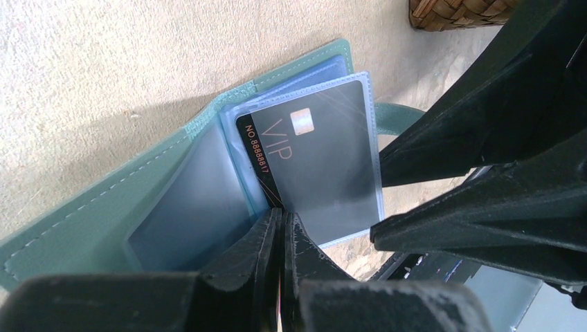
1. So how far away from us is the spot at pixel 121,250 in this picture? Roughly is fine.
About 11 centimetres
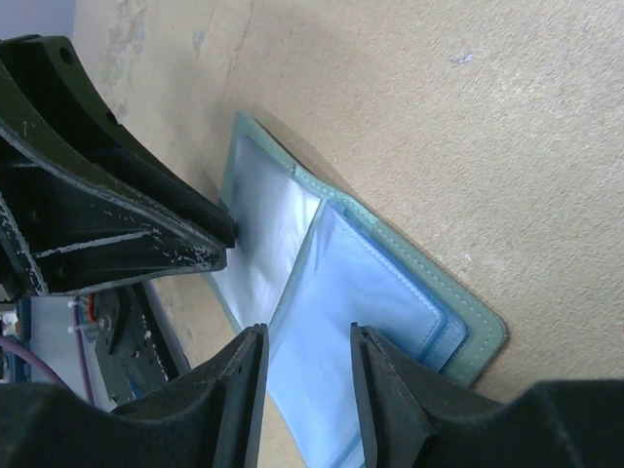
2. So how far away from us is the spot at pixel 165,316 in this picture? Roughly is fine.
About 32 centimetres
